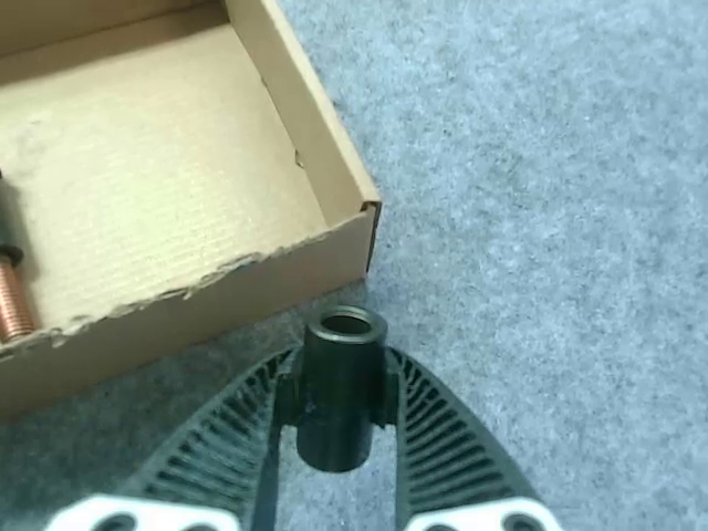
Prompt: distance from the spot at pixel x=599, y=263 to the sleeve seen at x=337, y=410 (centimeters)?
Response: Around 12.0 cm, point to point.

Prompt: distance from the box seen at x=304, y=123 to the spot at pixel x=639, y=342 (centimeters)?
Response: Around 13.6 cm, point to point.

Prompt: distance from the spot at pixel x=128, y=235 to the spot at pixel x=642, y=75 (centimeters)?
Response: Around 22.5 cm, point to point.

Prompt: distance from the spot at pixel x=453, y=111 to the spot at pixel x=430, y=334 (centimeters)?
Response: Around 9.8 cm, point to point.

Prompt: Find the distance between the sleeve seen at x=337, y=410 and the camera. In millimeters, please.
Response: That's 116 mm.

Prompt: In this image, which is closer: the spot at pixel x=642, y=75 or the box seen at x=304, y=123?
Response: the box seen at x=304, y=123

